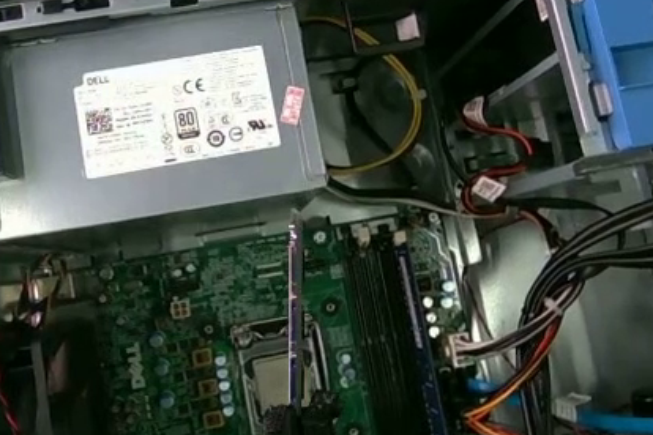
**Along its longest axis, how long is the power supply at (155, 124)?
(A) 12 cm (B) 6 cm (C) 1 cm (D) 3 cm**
(A) 12 cm

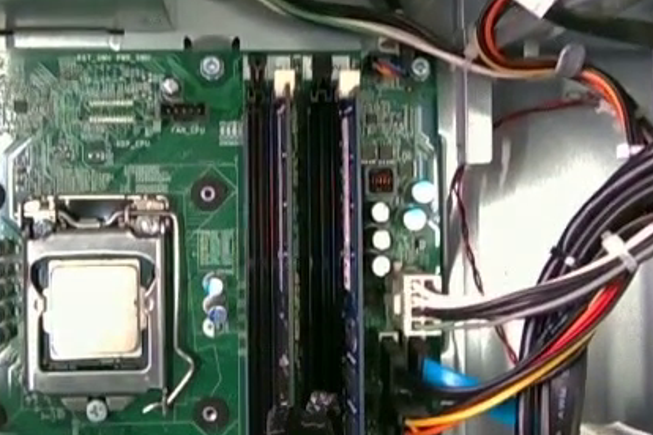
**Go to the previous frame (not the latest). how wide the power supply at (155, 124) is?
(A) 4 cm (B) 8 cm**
(B) 8 cm

